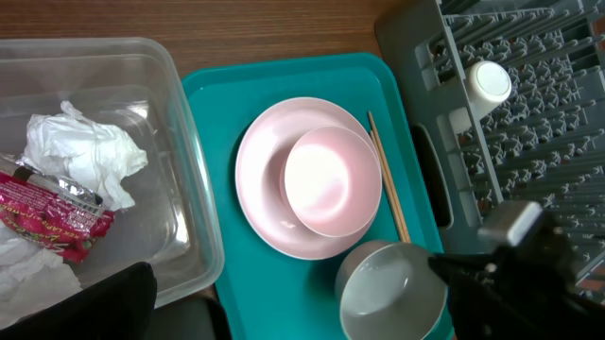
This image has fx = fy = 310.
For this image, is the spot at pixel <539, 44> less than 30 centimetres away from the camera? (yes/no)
no
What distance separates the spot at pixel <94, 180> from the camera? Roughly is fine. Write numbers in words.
twenty-five centimetres
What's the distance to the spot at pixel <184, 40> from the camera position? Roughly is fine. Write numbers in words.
thirty-four centimetres
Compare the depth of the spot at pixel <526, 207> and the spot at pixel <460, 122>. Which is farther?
the spot at pixel <460, 122>
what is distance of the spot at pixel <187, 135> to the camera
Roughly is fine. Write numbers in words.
twenty-three centimetres
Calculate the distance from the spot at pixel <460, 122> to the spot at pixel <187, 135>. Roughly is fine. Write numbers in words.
thirty-two centimetres
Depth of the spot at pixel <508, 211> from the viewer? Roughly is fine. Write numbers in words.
twenty-two centimetres
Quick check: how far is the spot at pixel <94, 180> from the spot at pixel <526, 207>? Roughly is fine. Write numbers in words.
thirty-three centimetres
